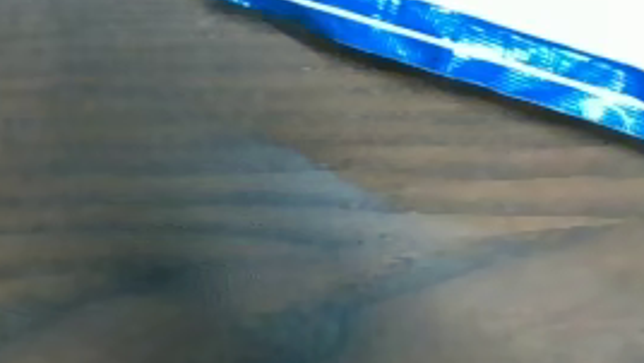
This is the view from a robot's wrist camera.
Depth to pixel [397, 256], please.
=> 188 mm
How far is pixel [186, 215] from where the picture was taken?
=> 184 mm
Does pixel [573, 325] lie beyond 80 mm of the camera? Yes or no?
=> yes
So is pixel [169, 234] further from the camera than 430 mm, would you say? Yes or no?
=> no
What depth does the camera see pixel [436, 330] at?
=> 181 mm
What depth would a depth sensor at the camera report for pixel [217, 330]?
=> 173 mm
